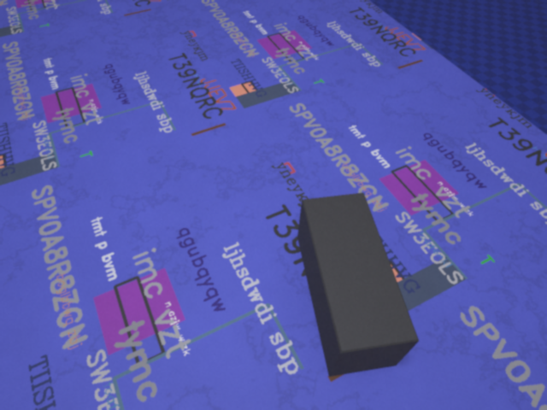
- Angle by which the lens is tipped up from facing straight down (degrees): 37
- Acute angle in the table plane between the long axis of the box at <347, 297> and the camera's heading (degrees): 10
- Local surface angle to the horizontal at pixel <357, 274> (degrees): 0
